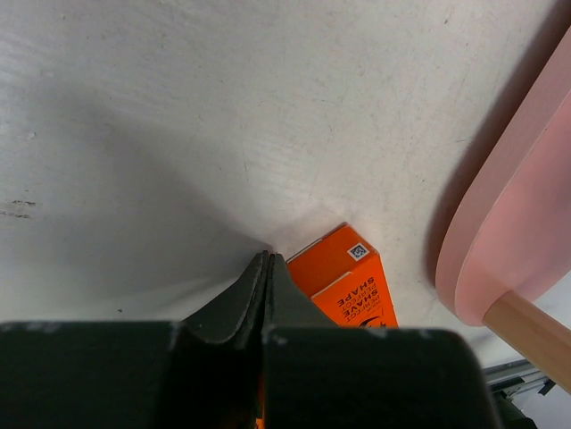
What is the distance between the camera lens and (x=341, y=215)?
0.527ft

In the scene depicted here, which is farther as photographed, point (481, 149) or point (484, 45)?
point (481, 149)

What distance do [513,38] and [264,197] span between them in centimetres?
13.1

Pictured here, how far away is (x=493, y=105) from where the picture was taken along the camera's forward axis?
0.169 m

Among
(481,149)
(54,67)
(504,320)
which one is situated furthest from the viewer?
(504,320)

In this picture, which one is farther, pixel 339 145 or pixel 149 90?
pixel 339 145

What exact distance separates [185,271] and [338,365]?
0.114 m

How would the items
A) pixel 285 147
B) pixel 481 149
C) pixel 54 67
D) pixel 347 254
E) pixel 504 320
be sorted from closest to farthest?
pixel 54 67, pixel 285 147, pixel 347 254, pixel 481 149, pixel 504 320

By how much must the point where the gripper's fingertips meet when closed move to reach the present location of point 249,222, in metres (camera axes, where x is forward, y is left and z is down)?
(-0.011, 0.008, -0.015)

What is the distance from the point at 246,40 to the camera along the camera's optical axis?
0.102 m

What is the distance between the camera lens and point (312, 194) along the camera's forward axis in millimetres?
146

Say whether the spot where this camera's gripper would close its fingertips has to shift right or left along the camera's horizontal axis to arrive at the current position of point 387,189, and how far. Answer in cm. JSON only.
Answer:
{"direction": "right", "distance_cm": 5.4}

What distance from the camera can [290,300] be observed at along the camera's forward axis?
0.091 metres

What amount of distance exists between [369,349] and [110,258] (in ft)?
0.360

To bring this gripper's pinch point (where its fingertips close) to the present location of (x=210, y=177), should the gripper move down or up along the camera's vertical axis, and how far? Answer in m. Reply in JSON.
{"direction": "up", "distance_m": 0.031}

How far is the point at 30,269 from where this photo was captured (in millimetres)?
108

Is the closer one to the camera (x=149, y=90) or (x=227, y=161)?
(x=149, y=90)

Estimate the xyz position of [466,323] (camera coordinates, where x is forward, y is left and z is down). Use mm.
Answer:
(227, -119, 68)

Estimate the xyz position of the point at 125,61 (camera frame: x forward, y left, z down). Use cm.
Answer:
(9.1, 4.2, -4.1)

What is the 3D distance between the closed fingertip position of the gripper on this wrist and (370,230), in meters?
0.057

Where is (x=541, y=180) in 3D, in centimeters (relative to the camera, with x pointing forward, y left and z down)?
(17.4, -12.9, -1.9)

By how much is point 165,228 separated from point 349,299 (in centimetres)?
8.2

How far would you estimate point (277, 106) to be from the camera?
118mm

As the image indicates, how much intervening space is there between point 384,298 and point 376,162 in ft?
0.207

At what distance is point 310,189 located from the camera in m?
0.144

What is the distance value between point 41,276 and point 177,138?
0.204 feet

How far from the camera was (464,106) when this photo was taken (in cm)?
16.0
